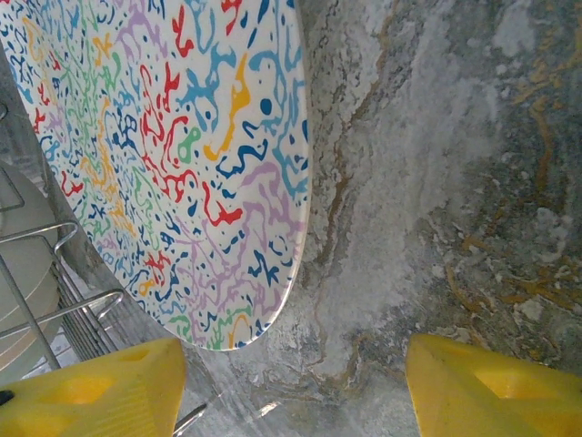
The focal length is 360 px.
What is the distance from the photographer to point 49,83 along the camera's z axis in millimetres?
217

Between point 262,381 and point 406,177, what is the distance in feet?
0.454

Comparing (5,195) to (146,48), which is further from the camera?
(5,195)

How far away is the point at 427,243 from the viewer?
8.8cm

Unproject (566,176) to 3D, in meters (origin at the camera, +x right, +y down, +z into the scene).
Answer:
(0.049, -0.008, 0.064)

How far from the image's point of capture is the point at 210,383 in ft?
0.765

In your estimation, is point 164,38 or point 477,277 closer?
point 477,277

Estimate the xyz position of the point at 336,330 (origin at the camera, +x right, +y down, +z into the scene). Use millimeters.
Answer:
(15, 39, 124)

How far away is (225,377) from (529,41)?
21.1cm

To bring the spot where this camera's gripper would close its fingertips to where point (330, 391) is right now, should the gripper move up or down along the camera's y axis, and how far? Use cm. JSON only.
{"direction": "down", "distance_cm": 3.3}

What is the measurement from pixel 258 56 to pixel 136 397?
8.4 cm

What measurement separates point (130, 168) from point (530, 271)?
17.5 centimetres

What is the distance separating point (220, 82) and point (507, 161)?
0.083m

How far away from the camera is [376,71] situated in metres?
0.081

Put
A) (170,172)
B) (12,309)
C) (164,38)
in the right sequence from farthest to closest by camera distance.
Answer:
(12,309), (170,172), (164,38)

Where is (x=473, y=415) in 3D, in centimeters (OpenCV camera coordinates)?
(3.2, 3.5, 6.2)

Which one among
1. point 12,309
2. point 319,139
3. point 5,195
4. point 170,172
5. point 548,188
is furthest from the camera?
point 5,195

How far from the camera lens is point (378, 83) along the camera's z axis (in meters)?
0.081

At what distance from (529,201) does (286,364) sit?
120mm

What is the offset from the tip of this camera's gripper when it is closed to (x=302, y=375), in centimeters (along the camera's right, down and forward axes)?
(0.3, 3.1, 5.7)

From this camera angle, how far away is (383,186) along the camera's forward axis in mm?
90

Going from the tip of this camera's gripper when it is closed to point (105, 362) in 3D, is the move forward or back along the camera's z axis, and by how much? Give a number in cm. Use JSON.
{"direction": "back", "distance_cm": 1.8}

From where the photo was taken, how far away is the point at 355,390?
0.129 m

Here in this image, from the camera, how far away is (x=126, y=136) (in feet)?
0.556

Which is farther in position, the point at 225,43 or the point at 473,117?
the point at 225,43

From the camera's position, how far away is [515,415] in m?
0.056

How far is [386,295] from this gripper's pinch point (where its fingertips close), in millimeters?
31
